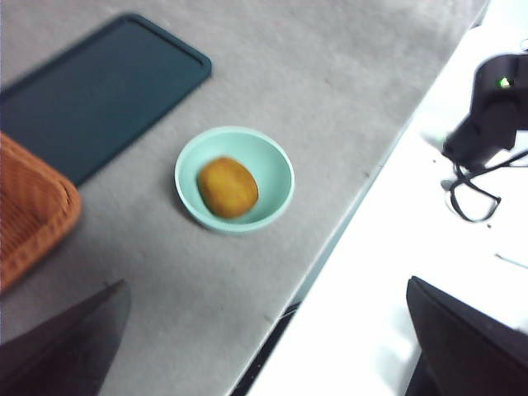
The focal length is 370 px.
Do you know how wide the orange-brown fruit is?
(A) 9.9 centimetres
(B) 5.8 centimetres
Answer: (B) 5.8 centimetres
What's the range from the camera to the mint-teal bowl?
(A) 9.7 centimetres
(B) 4.7 centimetres
(C) 20.1 centimetres
(D) 41.7 centimetres
Answer: (D) 41.7 centimetres
Which one is farther, camera-wise: the orange-brown fruit or the plate?
(A) the plate
(B) the orange-brown fruit
Answer: (A) the plate
how far between the orange-brown fruit at (228, 186) and the plate at (99, 90)
(A) 15.9 centimetres
(B) 22.5 centimetres
Answer: (B) 22.5 centimetres
